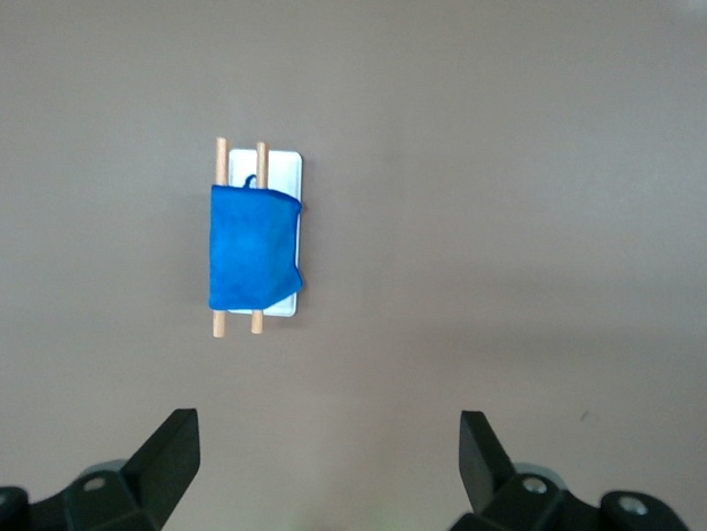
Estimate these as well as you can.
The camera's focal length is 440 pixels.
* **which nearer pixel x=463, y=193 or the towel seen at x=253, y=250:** The towel seen at x=253, y=250
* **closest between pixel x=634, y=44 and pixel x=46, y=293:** Pixel x=634, y=44
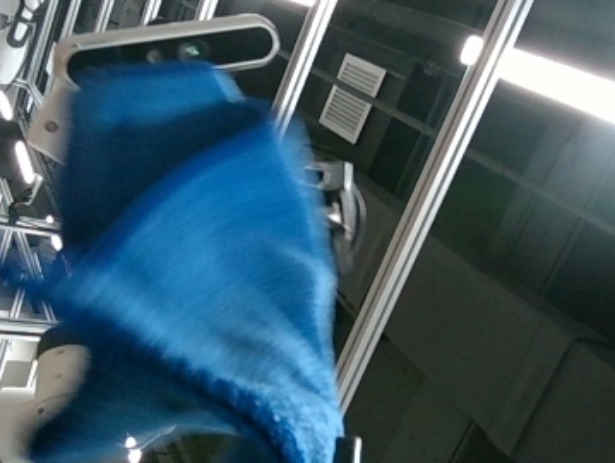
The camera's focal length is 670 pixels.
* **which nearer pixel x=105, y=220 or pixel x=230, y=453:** Pixel x=230, y=453
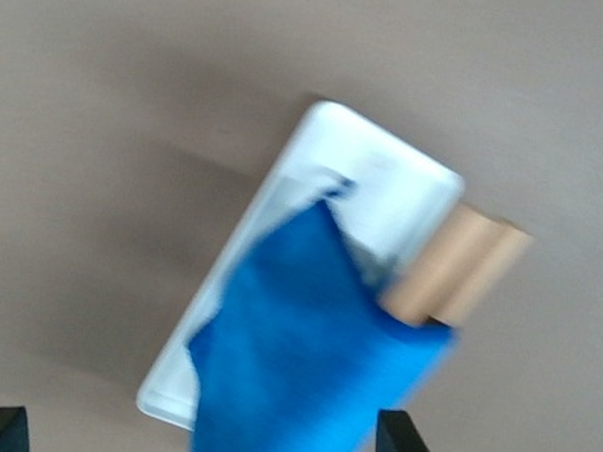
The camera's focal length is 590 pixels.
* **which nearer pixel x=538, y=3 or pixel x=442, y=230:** Pixel x=442, y=230
